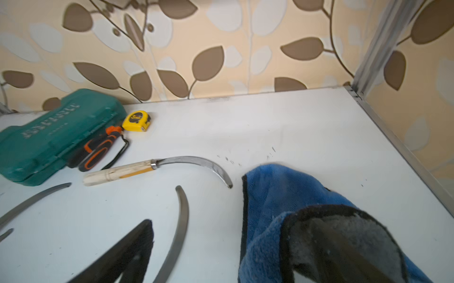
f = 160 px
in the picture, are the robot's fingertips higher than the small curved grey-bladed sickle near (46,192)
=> nope
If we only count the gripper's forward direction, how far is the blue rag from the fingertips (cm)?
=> 13.7 cm
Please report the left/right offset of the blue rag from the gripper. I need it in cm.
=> right: 8.0 cm
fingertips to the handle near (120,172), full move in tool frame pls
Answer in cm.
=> left: 22.7 cm / down: 11.6 cm / forward: 19.7 cm
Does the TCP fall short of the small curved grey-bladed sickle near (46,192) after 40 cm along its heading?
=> nope
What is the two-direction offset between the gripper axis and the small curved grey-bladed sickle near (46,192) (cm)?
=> left: 37.8 cm / down: 14.8 cm
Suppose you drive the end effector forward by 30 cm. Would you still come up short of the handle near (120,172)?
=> nope
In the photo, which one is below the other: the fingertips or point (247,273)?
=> point (247,273)
